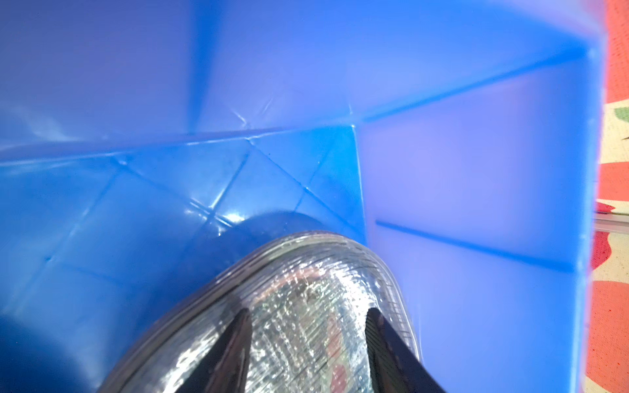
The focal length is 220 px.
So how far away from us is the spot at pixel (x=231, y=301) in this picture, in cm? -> 9.4 cm
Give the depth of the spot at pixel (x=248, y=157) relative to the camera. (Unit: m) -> 0.103 m
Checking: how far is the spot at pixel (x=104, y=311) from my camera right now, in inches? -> 3.2 in
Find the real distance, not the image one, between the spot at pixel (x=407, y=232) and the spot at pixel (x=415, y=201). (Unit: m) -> 0.018 m
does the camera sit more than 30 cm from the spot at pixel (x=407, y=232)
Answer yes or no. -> No
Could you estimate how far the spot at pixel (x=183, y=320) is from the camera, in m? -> 0.086 m
